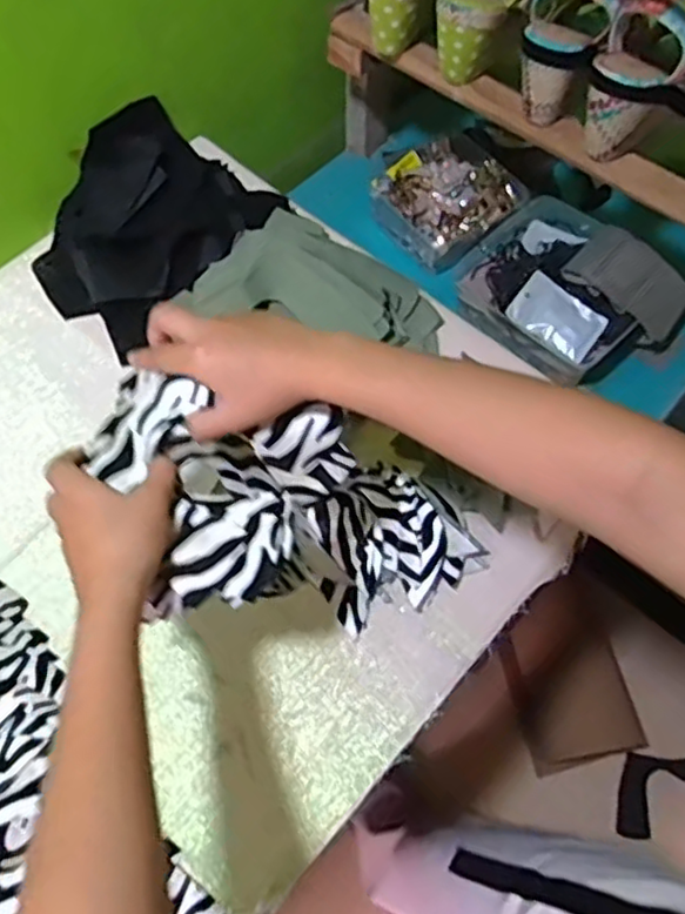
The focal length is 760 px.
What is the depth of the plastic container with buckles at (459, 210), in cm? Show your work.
Endpoints: (393, 236), (489, 152)
Real size ≈ 16.4 cm
Apparent size = √((489 − 393)² + (236 − 152)²) = 128 px
Depth = focal length × real size / apparent size = 760 × 16.4 / 128 = 97.4 cm
